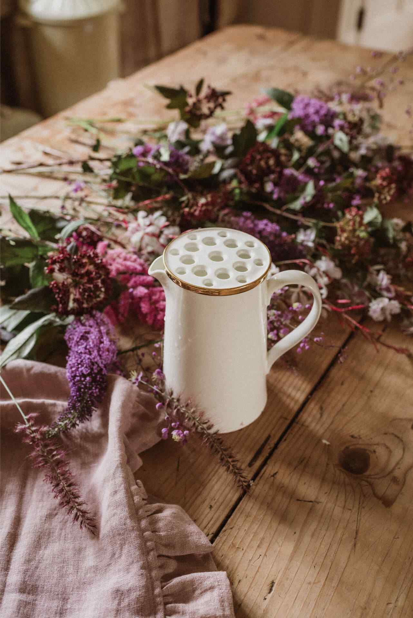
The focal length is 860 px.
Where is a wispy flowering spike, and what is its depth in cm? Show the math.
Pixel: (86, 369)
Opposite edges: (72, 428), (99, 313)
Apparent size = √((99 − 72)² + (428 − 313)²) = 118 px
Physical size ≈ 11.1 cm
Distance = focal length × physical size / apparent size = 860 × 11.1 / 118 = 80.9 cm
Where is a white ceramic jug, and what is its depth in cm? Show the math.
Pixel: (223, 322)
Opposite edges: (217, 227), (229, 429)
Apparent size = √((229 − 217)² + (429 − 227)²) = 202 px
Physical size ≈ 17.8 cm
Distance = focal length × physical size / apparent size = 860 × 17.8 / 202 = 75.8 cm
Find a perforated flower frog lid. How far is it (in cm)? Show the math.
Pixel: (216, 261)
Opposite edges: (163, 259), (271, 262)
Apparent size = √((271 − 163)² + (262 − 259)²) = 108 px
Physical size ≈ 9.3 cm
Distance = focal length × physical size / apparent size = 860 × 9.3 / 108 = 74.1 cm
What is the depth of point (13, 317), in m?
0.890
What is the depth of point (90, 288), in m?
0.841
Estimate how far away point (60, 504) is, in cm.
73.2
